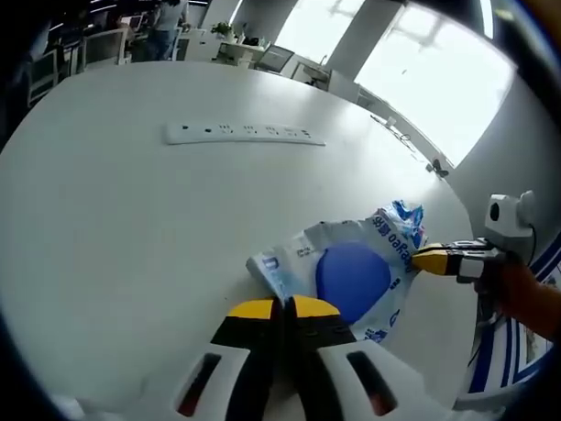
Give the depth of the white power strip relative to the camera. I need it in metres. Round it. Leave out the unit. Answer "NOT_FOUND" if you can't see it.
0.28
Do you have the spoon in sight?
no
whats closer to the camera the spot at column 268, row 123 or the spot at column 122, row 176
spot at column 122, row 176
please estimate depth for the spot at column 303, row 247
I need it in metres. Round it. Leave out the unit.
0.16
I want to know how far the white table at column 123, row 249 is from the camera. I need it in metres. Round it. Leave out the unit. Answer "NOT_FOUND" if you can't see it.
0.11
